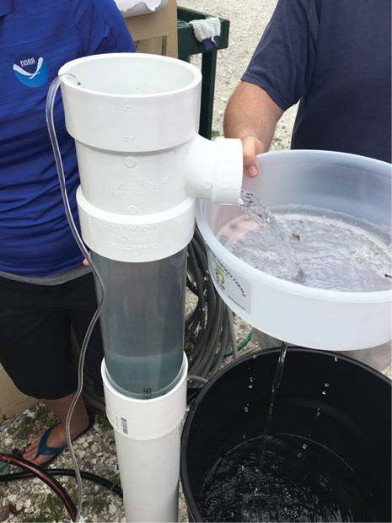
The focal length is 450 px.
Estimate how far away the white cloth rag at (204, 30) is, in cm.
146.8
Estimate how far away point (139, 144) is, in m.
0.523
